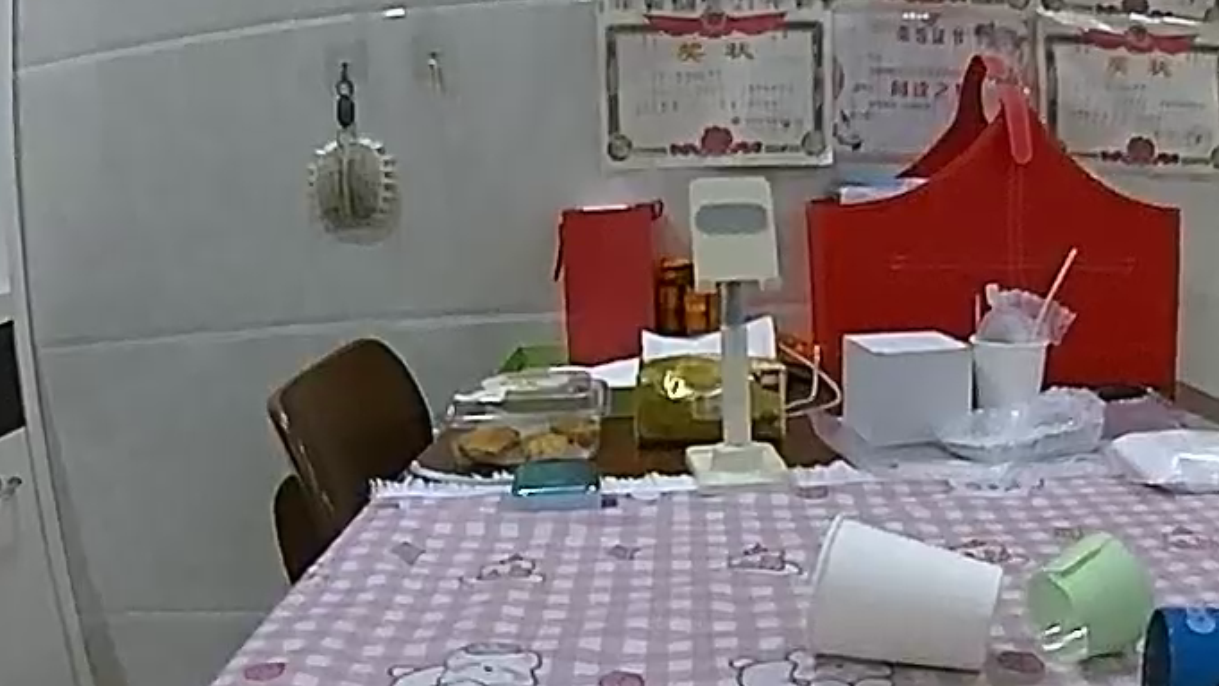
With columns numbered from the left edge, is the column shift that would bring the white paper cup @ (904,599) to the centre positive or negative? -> negative
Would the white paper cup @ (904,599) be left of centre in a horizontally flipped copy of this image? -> yes
